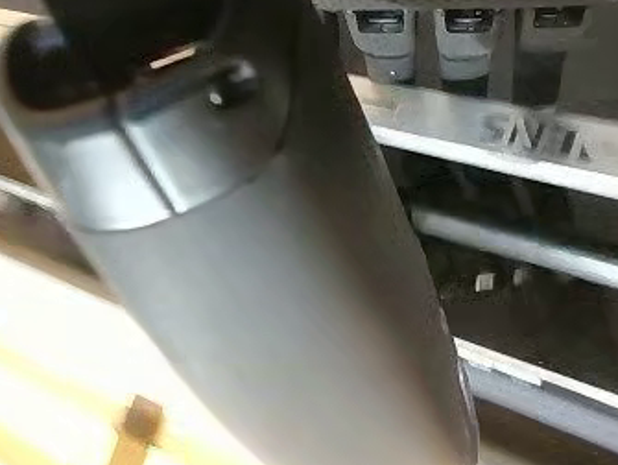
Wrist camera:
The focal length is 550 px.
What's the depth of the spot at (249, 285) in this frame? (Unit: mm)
From where the picture was taken, the spot at (249, 285) is about 67mm away.

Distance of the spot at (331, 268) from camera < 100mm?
yes

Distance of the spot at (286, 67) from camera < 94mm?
yes

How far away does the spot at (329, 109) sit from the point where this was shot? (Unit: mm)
The spot at (329, 109) appears at a camera distance of 70mm.

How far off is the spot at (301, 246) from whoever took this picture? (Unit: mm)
The distance between the lens and the spot at (301, 246) is 65mm.

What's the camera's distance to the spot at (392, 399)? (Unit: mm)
The camera is separated from the spot at (392, 399) by 87mm.

